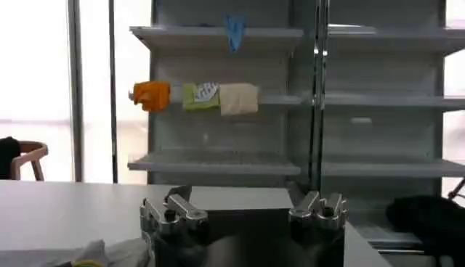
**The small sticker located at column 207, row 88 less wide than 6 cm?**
No.

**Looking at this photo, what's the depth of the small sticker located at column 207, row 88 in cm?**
121

